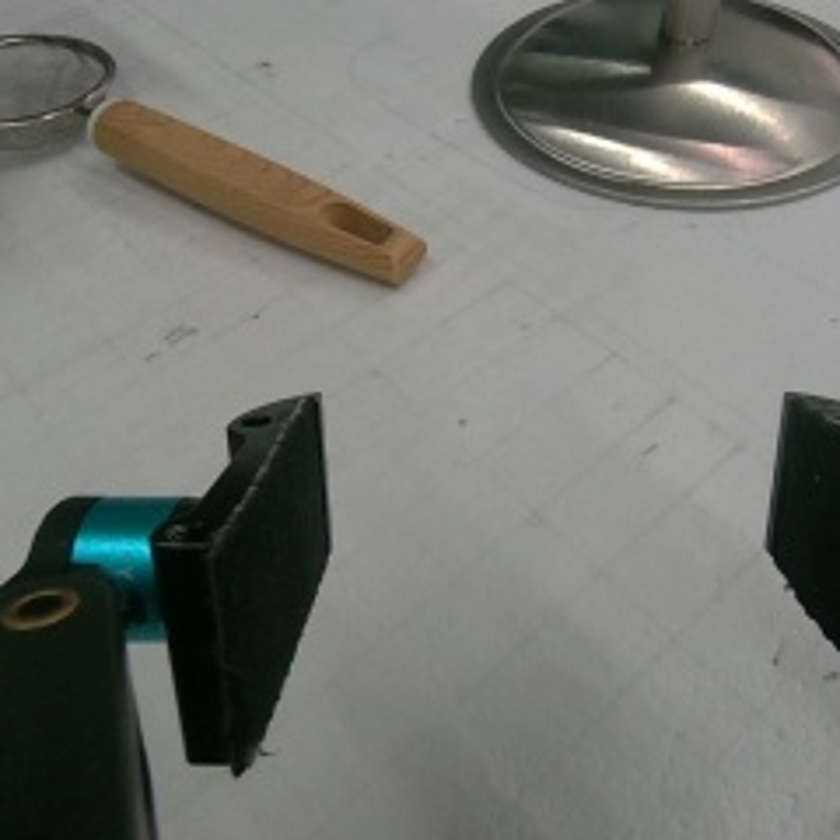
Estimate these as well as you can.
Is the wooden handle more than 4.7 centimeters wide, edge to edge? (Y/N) N.
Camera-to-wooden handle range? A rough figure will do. 22 centimeters.
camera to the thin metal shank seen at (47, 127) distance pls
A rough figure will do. 26 centimeters.
